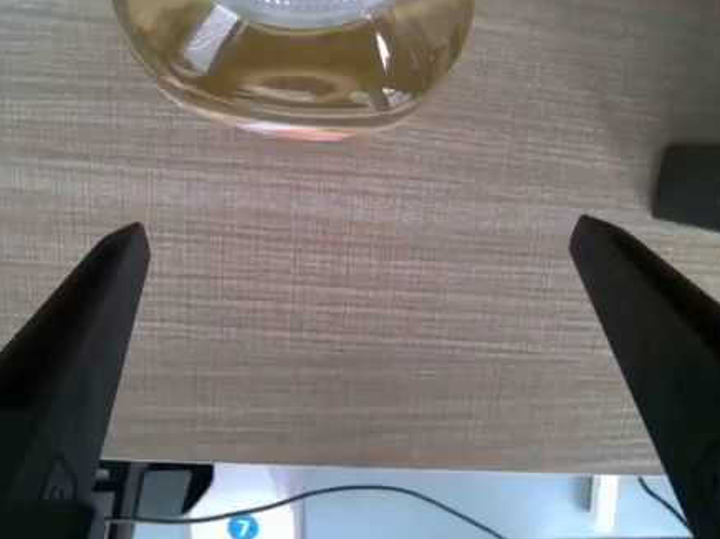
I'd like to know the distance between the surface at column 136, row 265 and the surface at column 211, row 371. 0.132 m
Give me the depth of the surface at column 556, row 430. 0.265 m
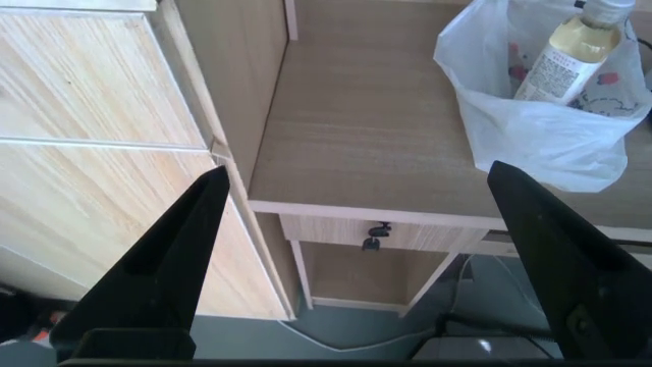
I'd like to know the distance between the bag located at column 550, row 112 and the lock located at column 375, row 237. 0.230 m
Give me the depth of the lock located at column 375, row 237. 0.430 m
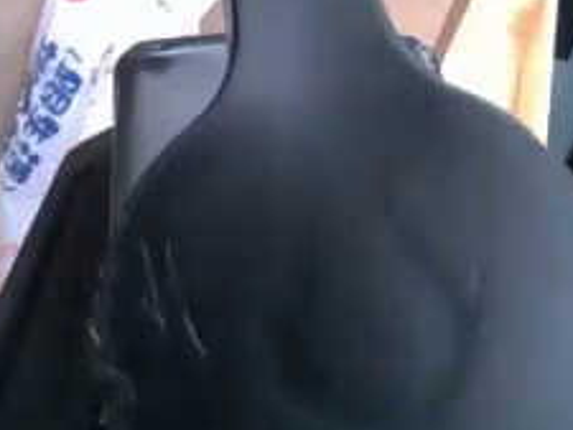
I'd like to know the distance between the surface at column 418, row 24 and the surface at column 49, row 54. 0.473 m
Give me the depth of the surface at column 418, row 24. 0.875 m
